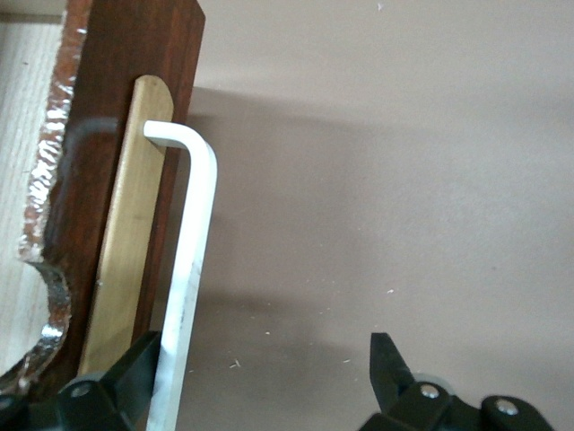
Of the two, the point at (3, 153) and the handle bar near (189, 270), the one nearest the camera is the handle bar near (189, 270).
Between the point at (257, 230) and the point at (3, 122), the more distant from the lens is the point at (257, 230).
Along the camera's viewing axis, the point at (357, 404) is 26.2 centimetres out.
The estimated depth of the point at (502, 78) from the camera is 27.1 centimetres.
The camera sees the point at (218, 365) at a depth of 28.5 centimetres.
The point at (560, 120) appears at a camera distance of 25.9 centimetres.
The real-world distance between the point at (502, 78) and the handle bar near (189, 270) is approximately 27.8 centimetres.
